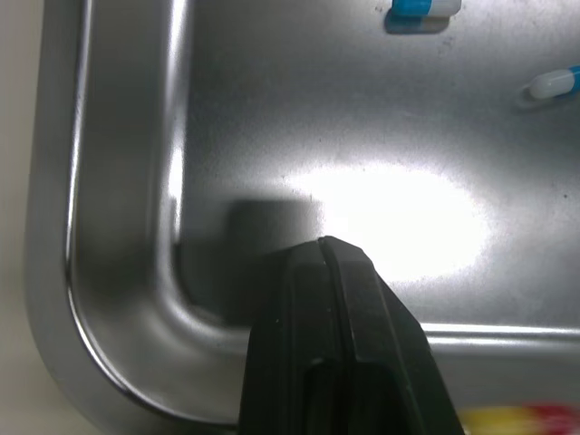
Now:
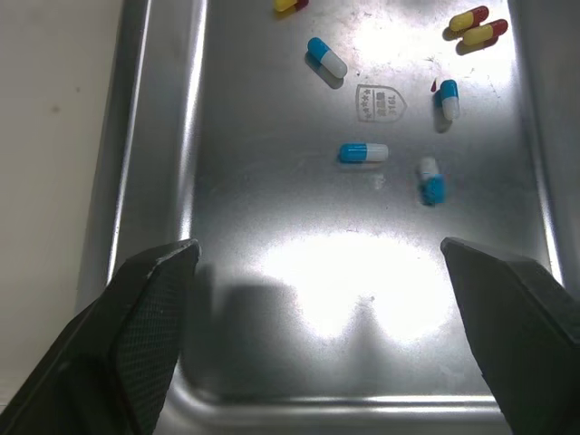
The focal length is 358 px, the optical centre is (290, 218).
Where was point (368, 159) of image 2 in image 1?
[432, 13]
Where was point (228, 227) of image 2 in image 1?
[238, 104]
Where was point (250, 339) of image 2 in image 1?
[267, 250]
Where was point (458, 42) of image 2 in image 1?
out of view
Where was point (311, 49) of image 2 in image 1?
out of view
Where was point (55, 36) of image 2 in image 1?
out of view
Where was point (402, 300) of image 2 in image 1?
[467, 206]
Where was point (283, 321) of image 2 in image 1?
[310, 228]
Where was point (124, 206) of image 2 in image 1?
[89, 62]
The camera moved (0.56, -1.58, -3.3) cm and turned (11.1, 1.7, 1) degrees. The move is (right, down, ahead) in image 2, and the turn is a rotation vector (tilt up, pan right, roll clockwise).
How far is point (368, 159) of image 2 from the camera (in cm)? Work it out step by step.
In image 1: (432, 13)
Lens distortion: small
Without the rotation = (432, 13) rotated by (-11.1, -1.7, -1) degrees = (406, 96)
Parallax in y = 96 - 159 = -63 px
Pixels from centre = 96 - 218 = -122 px
Depth = (focal length * move down - pixels from centre * move ahead) / parallax = (358 * (-1.58) - (-122) * (-3.3)) / (-63) = (-565.64 - 402.6) / (-63) = -968.24 / (-63) = 15.4 cm
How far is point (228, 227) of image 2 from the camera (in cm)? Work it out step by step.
In image 1: (238, 104)
Lens distortion: small
Without the rotation = (238, 104) rotated by (-11.1, -1.7, -1) degrees = (228, 177)
Parallax in y = 177 - 227 = -50 px
Pixels from centre = 177 - 218 = -41 px
Depth = (focal length * move down - pixels from centre * move ahead) / parallax = (358 * (-1.58) - (-41) * (-3.3)) / (-50) = (-565.64 - 135.3) / (-50) = -700.94 / (-50) = 14.0 cm
